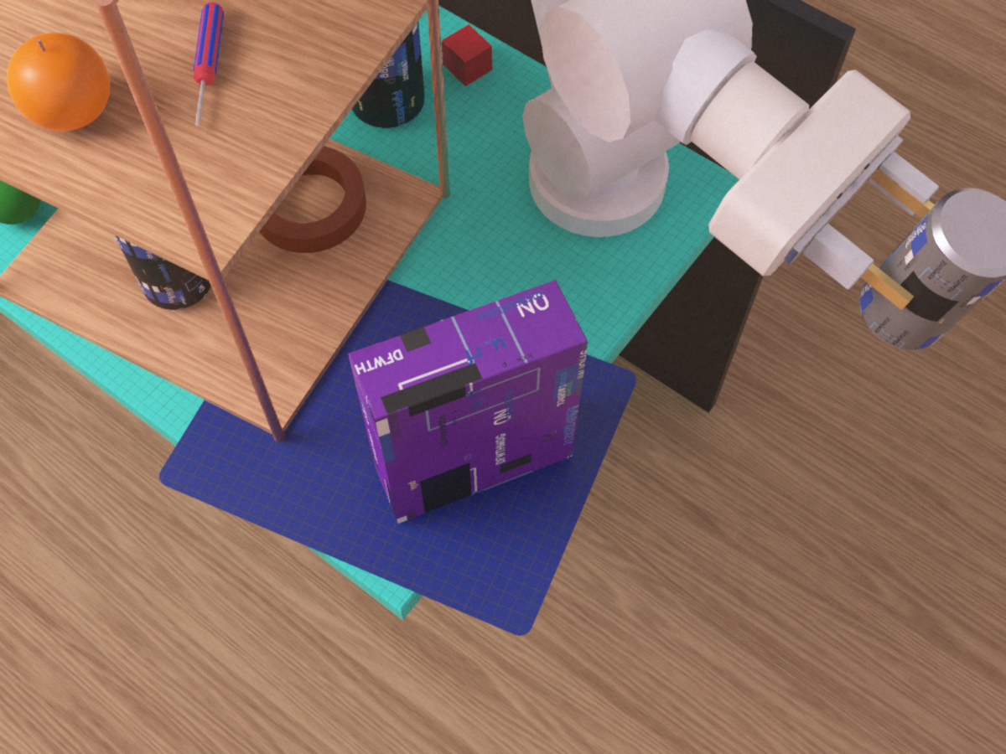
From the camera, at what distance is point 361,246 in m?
1.12

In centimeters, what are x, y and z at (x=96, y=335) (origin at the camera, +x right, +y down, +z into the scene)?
(-37.6, -3.8, 107.8)

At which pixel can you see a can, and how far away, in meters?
[941, 270], 0.752 meters

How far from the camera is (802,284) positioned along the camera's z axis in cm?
197.3

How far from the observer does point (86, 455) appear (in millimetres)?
1823

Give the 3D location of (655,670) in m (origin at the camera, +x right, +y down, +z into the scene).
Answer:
(0.220, 0.422, 1.671)

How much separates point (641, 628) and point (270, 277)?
862 mm

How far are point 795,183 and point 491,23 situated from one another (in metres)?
0.78

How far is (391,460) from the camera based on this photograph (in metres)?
0.89

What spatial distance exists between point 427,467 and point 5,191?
511 millimetres

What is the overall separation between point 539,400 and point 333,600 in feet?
3.01

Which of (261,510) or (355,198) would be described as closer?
(261,510)

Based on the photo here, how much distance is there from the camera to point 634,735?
1629 millimetres

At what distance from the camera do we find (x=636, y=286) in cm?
111.6

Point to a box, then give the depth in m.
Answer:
(472, 399), 0.852 m

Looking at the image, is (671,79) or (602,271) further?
(602,271)

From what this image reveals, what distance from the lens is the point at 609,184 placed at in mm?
1084

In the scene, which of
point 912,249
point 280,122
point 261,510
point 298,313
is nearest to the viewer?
point 912,249

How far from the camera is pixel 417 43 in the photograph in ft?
3.69
